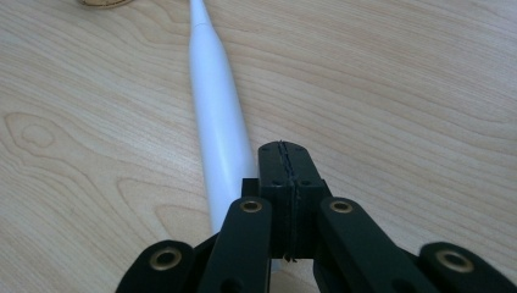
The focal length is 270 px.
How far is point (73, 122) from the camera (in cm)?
16.3
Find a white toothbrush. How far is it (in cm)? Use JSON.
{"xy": [220, 132], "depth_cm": 13.6}
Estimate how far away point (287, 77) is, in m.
0.167
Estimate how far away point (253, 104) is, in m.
0.160
